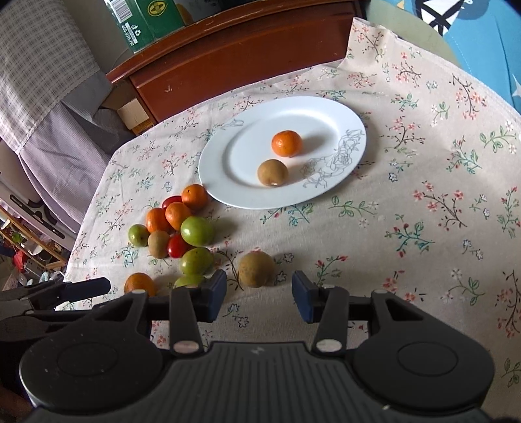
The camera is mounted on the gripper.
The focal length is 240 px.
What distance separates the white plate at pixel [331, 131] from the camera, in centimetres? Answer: roughly 27 centimetres
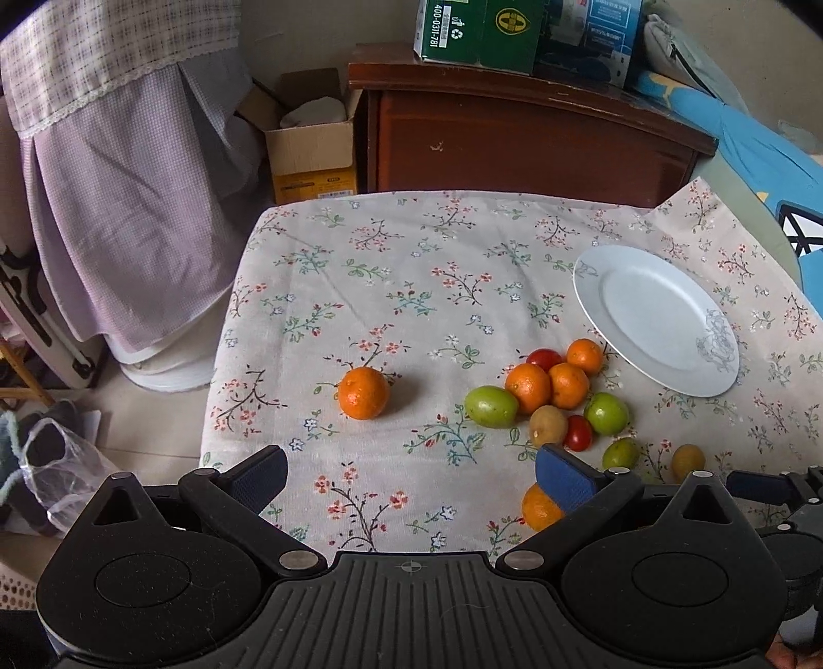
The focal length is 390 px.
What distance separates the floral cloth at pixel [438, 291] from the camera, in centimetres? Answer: roughly 33 centimetres
